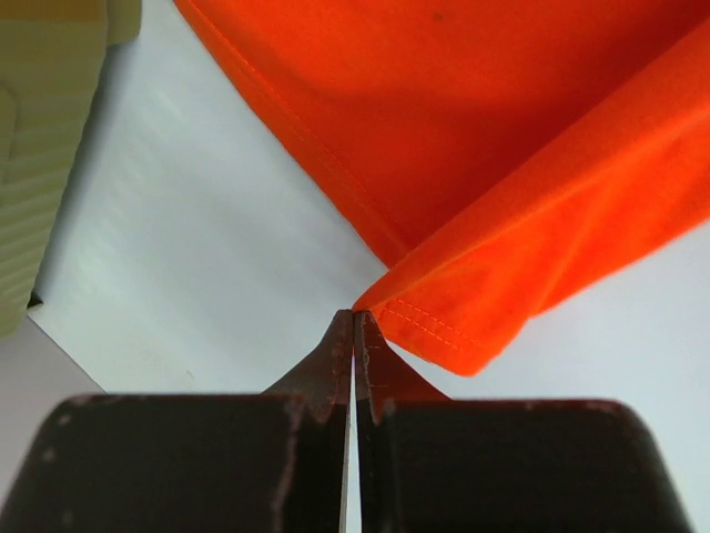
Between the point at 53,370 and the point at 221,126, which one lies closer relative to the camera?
the point at 221,126

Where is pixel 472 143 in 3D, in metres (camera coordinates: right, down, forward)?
(0.045, -0.049, 0.166)

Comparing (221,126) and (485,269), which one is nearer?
(485,269)

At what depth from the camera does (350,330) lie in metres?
0.121

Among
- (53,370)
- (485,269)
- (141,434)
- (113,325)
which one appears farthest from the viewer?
(53,370)

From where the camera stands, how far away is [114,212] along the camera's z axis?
0.265m

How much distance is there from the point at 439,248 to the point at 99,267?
24.5cm

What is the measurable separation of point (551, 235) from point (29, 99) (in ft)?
0.701

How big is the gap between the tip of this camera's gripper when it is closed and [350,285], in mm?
73

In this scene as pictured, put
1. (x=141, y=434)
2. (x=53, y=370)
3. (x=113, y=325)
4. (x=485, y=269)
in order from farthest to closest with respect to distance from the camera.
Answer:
(x=53, y=370), (x=113, y=325), (x=485, y=269), (x=141, y=434)

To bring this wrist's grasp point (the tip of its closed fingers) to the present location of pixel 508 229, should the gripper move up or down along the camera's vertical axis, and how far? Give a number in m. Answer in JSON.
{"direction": "up", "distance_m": 0.032}

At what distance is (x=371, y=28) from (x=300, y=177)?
0.073 m

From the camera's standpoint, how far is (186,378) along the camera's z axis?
1.008ft

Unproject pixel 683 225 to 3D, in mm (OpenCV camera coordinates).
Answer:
(115, -15, 148)

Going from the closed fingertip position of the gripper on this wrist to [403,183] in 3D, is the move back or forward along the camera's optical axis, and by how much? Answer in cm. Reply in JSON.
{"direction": "forward", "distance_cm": 3.4}

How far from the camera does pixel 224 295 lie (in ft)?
0.848

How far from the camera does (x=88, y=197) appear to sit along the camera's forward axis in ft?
0.879

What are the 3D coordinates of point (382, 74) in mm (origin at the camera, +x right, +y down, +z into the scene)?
(10, -75, 166)

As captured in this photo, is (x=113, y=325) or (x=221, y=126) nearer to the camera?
(x=221, y=126)

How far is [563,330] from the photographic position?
18.6 cm

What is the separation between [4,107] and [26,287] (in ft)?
0.535

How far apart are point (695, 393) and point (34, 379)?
0.469 metres

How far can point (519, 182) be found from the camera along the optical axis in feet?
0.497

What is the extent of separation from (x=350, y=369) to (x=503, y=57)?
122mm

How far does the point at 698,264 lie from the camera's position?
0.157 meters

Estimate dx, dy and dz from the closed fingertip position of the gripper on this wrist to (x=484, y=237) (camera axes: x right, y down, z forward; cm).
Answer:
(4.8, -2.9, 0.7)

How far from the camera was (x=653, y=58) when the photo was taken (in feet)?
0.439
